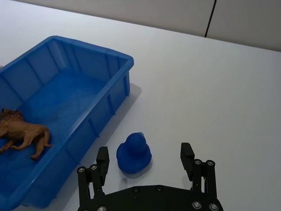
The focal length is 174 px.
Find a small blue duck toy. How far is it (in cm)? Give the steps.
Pixel: (134, 151)
Edge pixels: (117, 161), (149, 147)
Apparent size = √((149 − 117)² + (161 − 147)²) = 35 px
Actual size ≈ 4.7 cm
Depth = focal length × actual size / apparent size = 174 × 4.7 / 35 = 23.4 cm
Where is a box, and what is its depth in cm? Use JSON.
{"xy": [110, 57], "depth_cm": 29.8}
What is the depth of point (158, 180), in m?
0.235
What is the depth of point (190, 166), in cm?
15.2
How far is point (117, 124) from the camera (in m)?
0.292
